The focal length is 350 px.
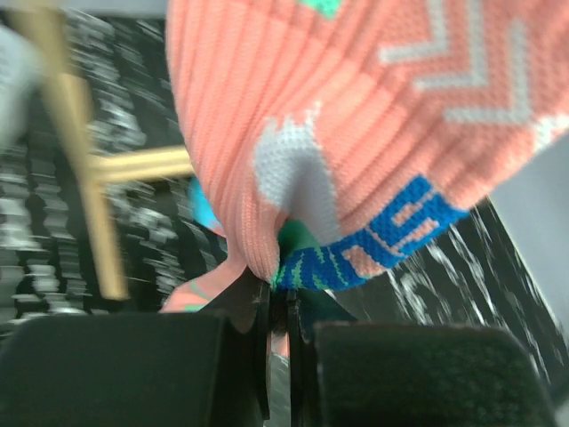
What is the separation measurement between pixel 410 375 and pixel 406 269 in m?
0.516

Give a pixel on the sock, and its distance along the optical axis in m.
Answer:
(356, 107), 0.076 m

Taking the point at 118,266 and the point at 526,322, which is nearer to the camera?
the point at 118,266

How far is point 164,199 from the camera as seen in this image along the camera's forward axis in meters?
0.425

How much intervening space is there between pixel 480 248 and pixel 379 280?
0.730ft

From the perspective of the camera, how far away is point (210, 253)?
0.420m

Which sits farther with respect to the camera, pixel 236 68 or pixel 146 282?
pixel 146 282

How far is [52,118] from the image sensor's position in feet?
1.357

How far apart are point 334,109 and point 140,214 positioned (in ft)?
1.240

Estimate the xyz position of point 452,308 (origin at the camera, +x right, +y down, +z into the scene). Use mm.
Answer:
(251, 137, 517)

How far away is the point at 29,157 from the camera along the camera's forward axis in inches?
15.26

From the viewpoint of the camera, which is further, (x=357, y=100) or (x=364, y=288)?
(x=364, y=288)

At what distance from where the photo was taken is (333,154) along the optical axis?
0.079 meters

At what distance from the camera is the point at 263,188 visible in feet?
0.292

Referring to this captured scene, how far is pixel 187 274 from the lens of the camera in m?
0.402

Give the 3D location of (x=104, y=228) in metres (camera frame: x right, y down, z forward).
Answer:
(-0.199, 0.012, 0.379)

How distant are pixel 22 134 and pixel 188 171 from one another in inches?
7.43

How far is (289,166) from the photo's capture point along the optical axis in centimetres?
8.4
